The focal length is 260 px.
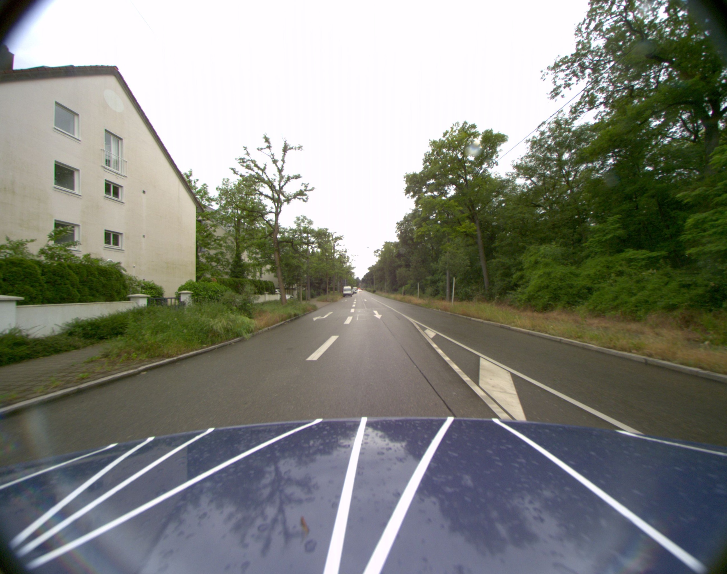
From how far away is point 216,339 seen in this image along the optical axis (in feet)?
24.7

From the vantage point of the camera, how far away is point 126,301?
33.6ft

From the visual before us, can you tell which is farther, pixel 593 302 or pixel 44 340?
pixel 593 302

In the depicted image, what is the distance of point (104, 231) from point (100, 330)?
9.03 m

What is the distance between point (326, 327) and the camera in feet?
37.1

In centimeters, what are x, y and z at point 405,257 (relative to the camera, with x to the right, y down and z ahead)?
(1021, -799, 6385)

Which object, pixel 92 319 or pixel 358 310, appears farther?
pixel 358 310

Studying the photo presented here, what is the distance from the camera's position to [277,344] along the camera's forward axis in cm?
809

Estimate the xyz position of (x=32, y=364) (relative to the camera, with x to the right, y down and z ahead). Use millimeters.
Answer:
(-7669, 1728, 5899)

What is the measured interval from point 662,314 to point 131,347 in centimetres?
1766

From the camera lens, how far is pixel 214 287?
48.0 feet

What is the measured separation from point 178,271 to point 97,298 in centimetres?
1030

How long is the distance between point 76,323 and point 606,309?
20575mm

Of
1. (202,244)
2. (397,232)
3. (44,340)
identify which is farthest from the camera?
(397,232)

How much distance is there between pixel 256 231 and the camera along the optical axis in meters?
25.8

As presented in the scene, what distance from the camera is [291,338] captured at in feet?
29.3

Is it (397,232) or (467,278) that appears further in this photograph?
(397,232)

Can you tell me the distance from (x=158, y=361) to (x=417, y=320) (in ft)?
35.4

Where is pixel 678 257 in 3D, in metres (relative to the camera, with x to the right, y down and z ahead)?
(21.10, -2.20, 17.15)

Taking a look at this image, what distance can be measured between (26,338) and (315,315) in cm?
1176

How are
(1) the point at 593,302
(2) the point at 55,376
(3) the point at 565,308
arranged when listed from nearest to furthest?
1. (2) the point at 55,376
2. (1) the point at 593,302
3. (3) the point at 565,308

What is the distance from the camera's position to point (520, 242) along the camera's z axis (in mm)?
22363

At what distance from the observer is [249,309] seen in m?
11.0
